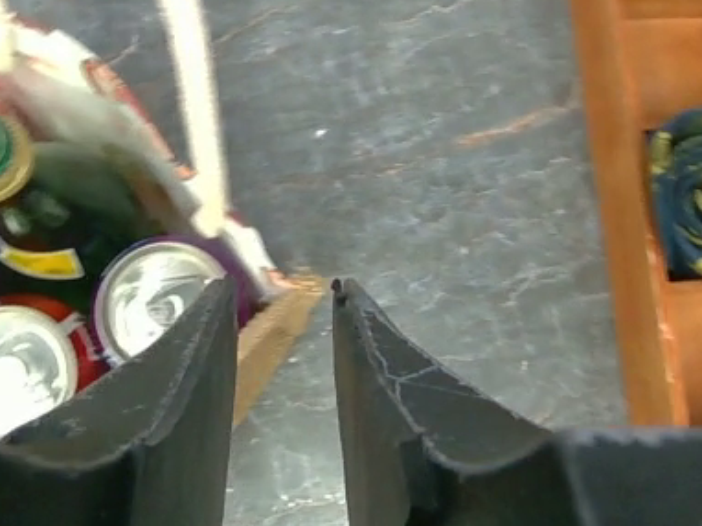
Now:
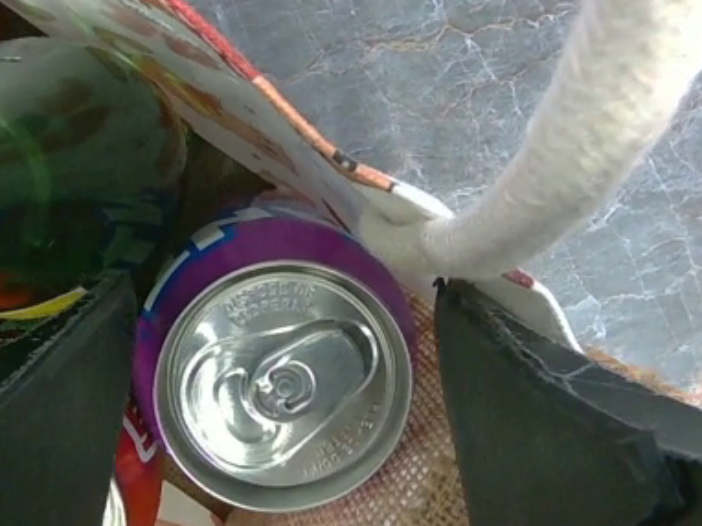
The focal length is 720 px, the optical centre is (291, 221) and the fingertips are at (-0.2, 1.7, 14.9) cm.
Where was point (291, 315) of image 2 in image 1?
[172, 273]
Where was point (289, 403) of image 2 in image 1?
[167, 317]
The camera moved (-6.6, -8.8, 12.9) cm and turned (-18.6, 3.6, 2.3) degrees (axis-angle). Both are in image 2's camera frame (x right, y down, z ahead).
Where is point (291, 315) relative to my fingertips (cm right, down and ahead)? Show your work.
Match in image 1: (172, 273)
Lens distortion: small
Without the rotation = (172, 273) rotated by (18.6, -3.6, -2.3) degrees = (118, 40)
Disparity in y = 40 - 315 = -275 px
Pixels from centre = 40 - 221 = -181 px
Depth = (focal length × move down - pixels from centre × move ahead) / disparity = (720 × (-8.8) - (-181) × 12.9) / (-275) = (-6336 - (-2334.9)) / (-275) = -4001.1 / (-275) = 14.5 cm
Right of the camera = (x - centre x) × depth / focal length = (291 - 291) × 14.5 / 720 = 0.0 cm
Down from the camera = (y - centre y) × depth / focal length = (315 - 221) × 14.5 / 720 = 1.9 cm
Offset = (right, down, depth) - fingertips = (0.0, 1.9, 14.5) - (-0.2, 1.7, 14.9) = (0.2, 0.2, -0.4) cm
Is that point where the fingertips would close? yes
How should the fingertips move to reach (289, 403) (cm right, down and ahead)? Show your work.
Match in image 1: (167, 317)
Lens distortion: small
Without the rotation = (167, 317) rotated by (18.6, -3.6, -2.3) degrees = (117, 87)
Disparity in y = 87 - 403 = -316 px
Pixels from centre = 87 - 221 = -134 px
Depth = (focal length × move down - pixels from centre × move ahead) / disparity = (720 × (-8.8) - (-134) × 12.9) / (-316) = (-6336 - (-1728.6)) / (-316) = -4607.4 / (-316) = 14.6 cm
Right of the camera = (x - centre x) × depth / focal length = (289 - 291) × 14.6 / 720 = 0.0 cm
Down from the camera = (y - centre y) × depth / focal length = (403 - 221) × 14.6 / 720 = 3.7 cm
Offset = (right, down, depth) - fingertips = (0.0, 3.7, 14.6) - (-0.2, 1.7, 14.9) = (0.2, 2.0, -0.3) cm
Is that point where the fingertips would close? maybe
